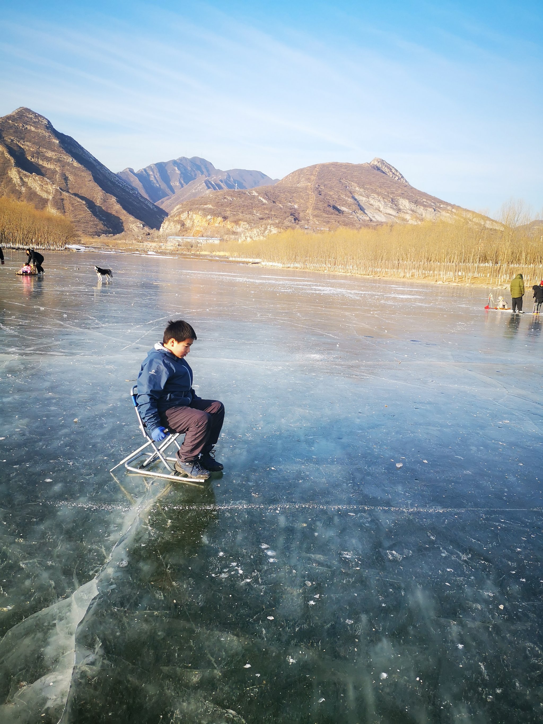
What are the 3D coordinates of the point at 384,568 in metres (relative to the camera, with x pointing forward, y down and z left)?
(2.97, 1.29, -0.71)

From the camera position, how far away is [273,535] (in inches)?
128

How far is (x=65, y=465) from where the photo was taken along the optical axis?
4109mm

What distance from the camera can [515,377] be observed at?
330 inches

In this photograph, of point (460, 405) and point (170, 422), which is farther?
point (460, 405)

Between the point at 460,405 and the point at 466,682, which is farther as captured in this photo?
the point at 460,405

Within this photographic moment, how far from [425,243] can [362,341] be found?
52.2m

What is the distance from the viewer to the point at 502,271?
4709 cm

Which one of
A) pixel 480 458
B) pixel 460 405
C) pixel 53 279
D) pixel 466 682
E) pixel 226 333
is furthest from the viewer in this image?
pixel 53 279

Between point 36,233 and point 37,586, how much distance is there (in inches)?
3089

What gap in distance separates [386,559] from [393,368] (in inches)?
230

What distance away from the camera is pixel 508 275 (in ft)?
156

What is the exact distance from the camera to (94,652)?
2244 mm

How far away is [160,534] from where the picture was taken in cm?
321

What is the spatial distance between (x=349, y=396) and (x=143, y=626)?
4.71 m

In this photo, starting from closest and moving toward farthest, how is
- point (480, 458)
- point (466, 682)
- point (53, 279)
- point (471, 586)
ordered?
point (466, 682) < point (471, 586) < point (480, 458) < point (53, 279)

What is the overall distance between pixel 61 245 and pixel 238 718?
3263 inches

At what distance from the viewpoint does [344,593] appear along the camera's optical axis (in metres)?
2.73

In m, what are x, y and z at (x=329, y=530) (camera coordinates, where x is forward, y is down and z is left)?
(3.36, 1.19, -0.41)

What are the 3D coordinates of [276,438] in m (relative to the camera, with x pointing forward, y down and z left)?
(4.97, 0.81, -0.05)

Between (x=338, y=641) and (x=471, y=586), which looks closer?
(x=338, y=641)

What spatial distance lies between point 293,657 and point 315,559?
0.80m

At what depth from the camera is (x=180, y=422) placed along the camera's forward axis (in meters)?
3.98
